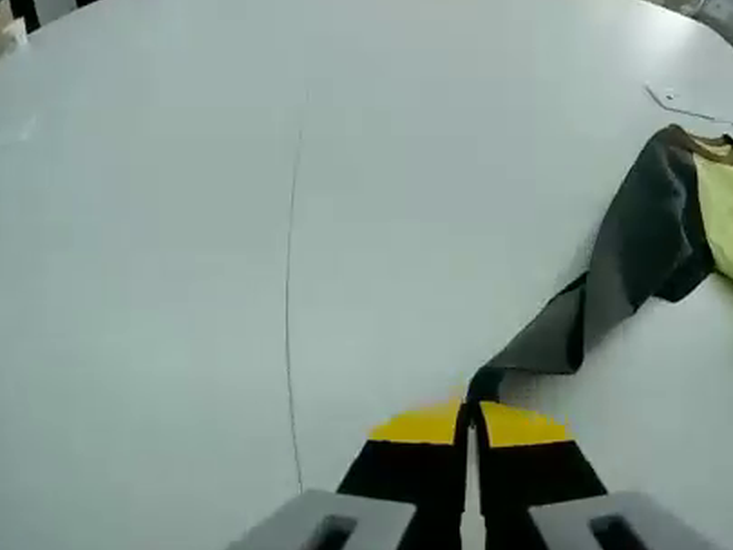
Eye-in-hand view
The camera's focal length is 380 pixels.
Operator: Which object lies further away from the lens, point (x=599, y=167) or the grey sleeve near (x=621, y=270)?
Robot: point (x=599, y=167)
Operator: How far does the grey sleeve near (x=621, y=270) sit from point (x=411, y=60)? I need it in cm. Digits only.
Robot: 30.8
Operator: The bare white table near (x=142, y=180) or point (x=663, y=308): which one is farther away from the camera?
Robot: bare white table near (x=142, y=180)
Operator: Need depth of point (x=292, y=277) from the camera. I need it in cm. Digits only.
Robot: 24.1
